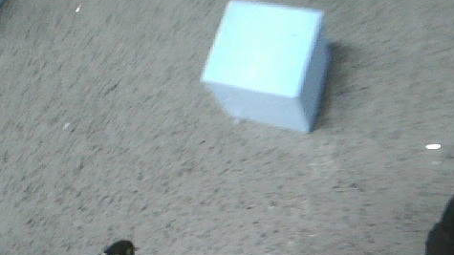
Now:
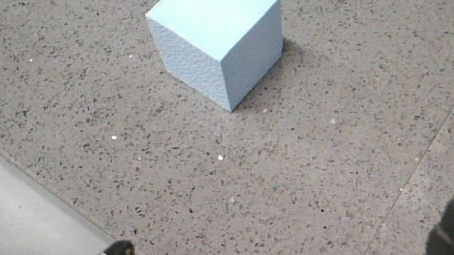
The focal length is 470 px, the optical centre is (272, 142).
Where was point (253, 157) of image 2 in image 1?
[174, 181]
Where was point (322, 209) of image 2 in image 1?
[246, 208]
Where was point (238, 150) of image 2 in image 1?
[159, 180]
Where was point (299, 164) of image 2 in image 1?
[216, 174]
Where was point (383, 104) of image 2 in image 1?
hidden
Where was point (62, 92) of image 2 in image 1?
out of view
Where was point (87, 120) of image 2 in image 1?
[21, 200]
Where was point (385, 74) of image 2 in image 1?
hidden
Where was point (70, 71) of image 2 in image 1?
out of view
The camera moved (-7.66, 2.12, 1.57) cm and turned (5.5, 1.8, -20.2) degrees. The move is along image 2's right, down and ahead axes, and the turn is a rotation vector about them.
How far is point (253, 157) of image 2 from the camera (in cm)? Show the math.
In image 1: (174, 181)
Lens distortion: small
Corrected for the turn = (174, 181) rotated by (-5.5, -1.8, 20.2) degrees = (142, 187)
Disparity in x = 142 - 253 = -111 px
Pixels from centre = 142 - 272 = -130 px
Depth = (focal length · move right - pixels from centre · move ahead) / disparity = (470 · (-7.66) - (-130) · 1.57) / (-111) = (-3600.2 - (-204.1)) / (-111) = -3396.1 / (-111) = 30.6 cm
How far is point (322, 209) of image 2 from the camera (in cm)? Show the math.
In image 1: (246, 208)
Lens distortion: small
Corrected for the turn = (246, 208) rotated by (-5.5, -1.8, 20.2) degrees = (201, 238)
Disparity in x = 201 - 322 = -121 px
Pixels from centre = 201 - 272 = -71 px
Depth = (focal length · move right - pixels from centre · move ahead) / disparity = (470 · (-7.66) - (-71) · 1.57) / (-121) = (-3600.2 - (-111.47)) / (-121) = -3488.73 / (-121) = 28.8 cm
